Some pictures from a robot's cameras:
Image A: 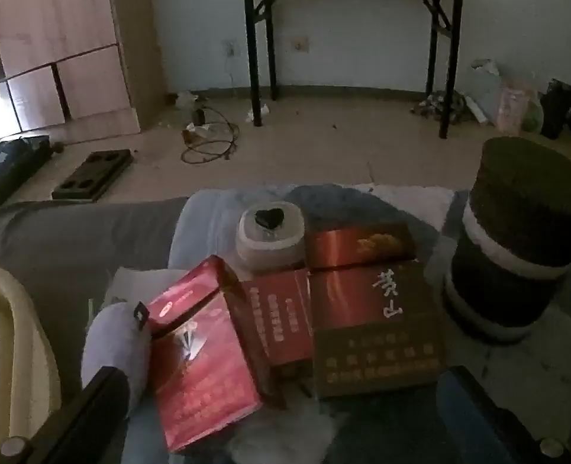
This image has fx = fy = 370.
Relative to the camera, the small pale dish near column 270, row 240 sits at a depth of 226 millimeters.
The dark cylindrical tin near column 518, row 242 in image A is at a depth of 147 millimeters.
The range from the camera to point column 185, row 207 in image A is 298 millimeters.
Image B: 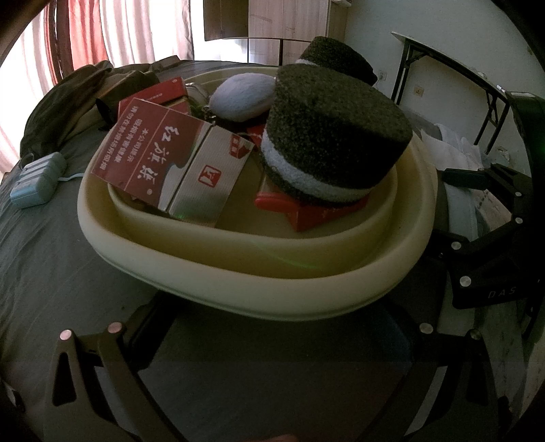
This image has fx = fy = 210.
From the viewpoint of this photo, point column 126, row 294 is 97 millimeters away.
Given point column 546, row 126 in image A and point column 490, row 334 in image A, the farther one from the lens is point column 546, row 126 in image A.
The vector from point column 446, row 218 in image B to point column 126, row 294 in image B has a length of 248 millimeters.
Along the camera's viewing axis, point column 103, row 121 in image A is 1616 millimeters out.
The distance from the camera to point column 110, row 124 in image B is 200 millimeters.
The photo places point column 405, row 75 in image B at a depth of 1178 millimeters.
